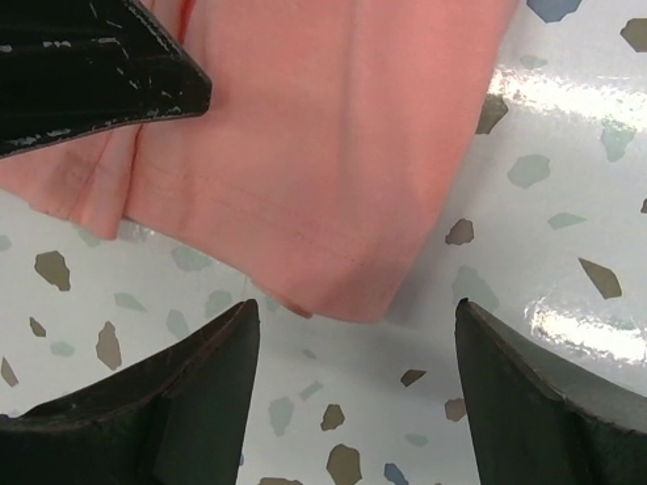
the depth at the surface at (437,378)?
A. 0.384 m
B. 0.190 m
B. 0.190 m
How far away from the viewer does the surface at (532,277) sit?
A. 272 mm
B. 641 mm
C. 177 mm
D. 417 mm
C. 177 mm
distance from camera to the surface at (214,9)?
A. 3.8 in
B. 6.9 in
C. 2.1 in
B. 6.9 in
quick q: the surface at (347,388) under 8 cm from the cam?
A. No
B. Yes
A. No
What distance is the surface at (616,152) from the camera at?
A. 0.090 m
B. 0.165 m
B. 0.165 m
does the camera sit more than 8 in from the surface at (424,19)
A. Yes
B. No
B. No
